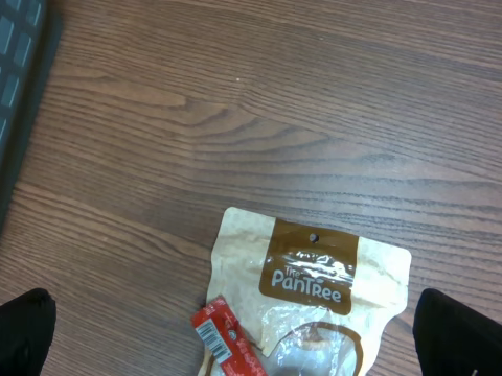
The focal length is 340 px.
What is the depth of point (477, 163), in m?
0.27
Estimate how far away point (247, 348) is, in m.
0.27
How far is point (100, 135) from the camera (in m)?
0.32
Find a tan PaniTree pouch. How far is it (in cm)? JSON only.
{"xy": [310, 281], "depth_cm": 26.6}
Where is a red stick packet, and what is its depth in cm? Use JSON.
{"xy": [214, 322], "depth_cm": 27.2}
